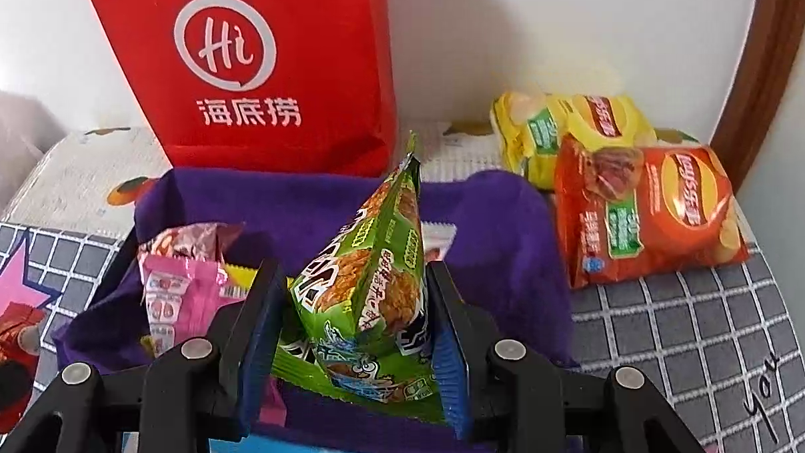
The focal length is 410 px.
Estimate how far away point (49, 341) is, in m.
0.27
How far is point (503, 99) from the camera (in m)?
0.37
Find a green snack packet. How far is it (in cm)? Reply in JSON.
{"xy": [362, 295], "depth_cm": 8.6}
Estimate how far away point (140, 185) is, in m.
0.41
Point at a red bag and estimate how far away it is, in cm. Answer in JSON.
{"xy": [239, 0], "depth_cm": 25.5}
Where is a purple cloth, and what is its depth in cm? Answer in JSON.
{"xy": [503, 259], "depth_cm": 28.6}
